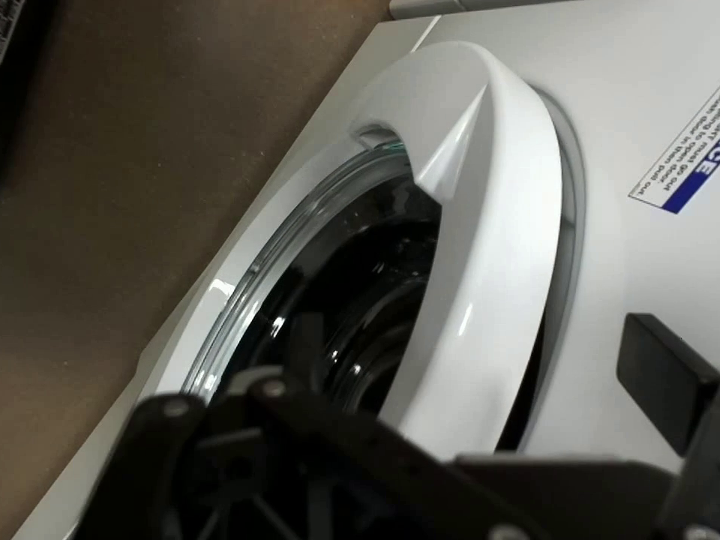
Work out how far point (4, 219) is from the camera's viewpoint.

About 77.1 centimetres.

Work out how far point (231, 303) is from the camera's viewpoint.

About 50.8 centimetres.

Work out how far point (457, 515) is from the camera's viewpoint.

About 7.3 centimetres.

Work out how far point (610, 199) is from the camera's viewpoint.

About 24.5 centimetres.

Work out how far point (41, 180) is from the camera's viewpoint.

About 76.3 centimetres.

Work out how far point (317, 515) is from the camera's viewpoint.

About 9.9 centimetres.

